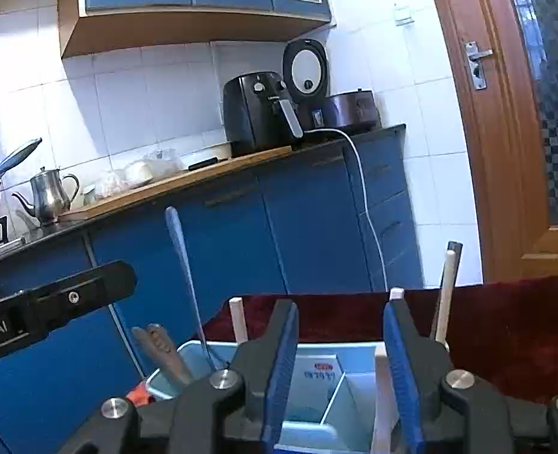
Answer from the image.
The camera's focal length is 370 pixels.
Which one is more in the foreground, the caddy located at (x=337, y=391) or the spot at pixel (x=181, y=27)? caddy located at (x=337, y=391)
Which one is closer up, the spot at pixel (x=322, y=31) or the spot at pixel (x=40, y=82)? spot at pixel (x=40, y=82)
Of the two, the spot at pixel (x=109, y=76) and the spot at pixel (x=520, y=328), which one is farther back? spot at pixel (x=109, y=76)
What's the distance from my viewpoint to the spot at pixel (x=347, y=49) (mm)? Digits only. 1487
